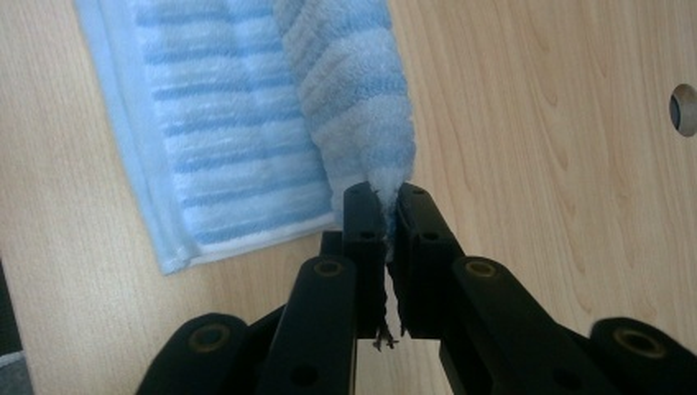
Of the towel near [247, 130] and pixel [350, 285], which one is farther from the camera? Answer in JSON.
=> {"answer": "towel near [247, 130]"}
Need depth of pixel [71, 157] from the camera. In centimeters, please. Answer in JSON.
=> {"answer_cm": 16.7}
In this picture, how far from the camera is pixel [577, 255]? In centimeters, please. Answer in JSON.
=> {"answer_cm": 28.5}
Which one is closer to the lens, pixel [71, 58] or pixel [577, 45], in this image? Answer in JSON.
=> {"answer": "pixel [71, 58]"}
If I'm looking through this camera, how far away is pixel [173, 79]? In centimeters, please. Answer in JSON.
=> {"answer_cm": 18.3}
